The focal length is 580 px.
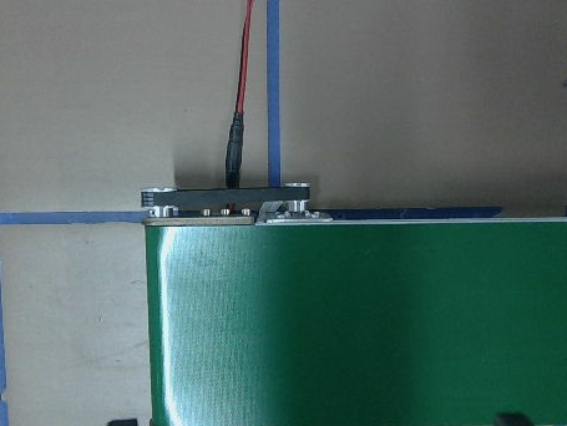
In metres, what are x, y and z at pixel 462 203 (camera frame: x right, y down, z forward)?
(0.147, -0.008, 0.480)

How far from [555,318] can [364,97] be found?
21.9 centimetres

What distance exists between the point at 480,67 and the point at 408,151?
0.087 m

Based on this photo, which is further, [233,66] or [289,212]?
[233,66]

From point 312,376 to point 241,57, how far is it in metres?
0.255

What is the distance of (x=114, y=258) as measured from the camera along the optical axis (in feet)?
1.581

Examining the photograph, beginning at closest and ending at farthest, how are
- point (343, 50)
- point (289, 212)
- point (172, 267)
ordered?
point (172, 267) < point (289, 212) < point (343, 50)

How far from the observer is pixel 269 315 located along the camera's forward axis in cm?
41.3

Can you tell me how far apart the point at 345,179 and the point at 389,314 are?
121 mm

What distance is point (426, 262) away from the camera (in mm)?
411

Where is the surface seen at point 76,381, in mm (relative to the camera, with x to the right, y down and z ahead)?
(-178, 146, 491)

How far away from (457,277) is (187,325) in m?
0.196

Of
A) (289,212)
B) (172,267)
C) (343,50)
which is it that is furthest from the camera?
(343,50)

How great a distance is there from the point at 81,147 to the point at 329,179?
0.206m

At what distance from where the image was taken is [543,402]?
41.9cm

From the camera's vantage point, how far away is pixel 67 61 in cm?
46.8

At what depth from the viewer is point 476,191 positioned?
479 millimetres

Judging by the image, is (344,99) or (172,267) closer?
(172,267)

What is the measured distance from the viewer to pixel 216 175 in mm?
476

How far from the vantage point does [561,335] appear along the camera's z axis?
0.415 metres

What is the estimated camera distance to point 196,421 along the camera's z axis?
41.8 cm

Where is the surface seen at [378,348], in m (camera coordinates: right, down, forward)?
(0.068, 0.097, 0.415)

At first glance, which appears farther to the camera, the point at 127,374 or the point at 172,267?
the point at 127,374
